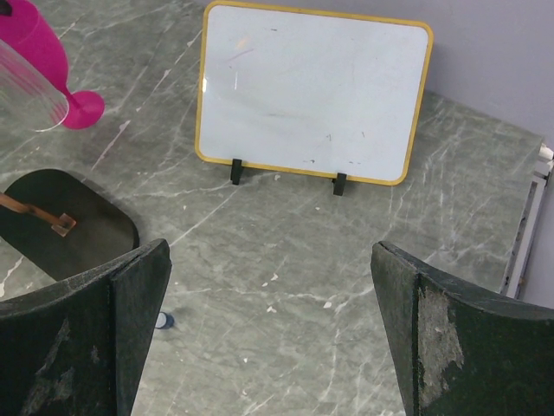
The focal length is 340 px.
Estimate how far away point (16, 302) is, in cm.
7.7
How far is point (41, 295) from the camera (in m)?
0.083
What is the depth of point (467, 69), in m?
0.493
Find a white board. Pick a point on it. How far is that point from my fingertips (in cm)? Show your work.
Where the fingertips would meet: at (276, 244), depth: about 14.9 cm
White board: at (308, 91), depth: about 45.6 cm
Ahead = object depth - fingertip depth = 45.6 - 14.9 = 30.7 cm
Right of the fingertips: about 3.7 cm
Down from the fingertips: about -17.0 cm
Total distance = sqrt(ahead^2 + right^2 + down^2) = sqrt(30.7^2 + 3.7^2 + (-17.0)^2) = 35.3 cm
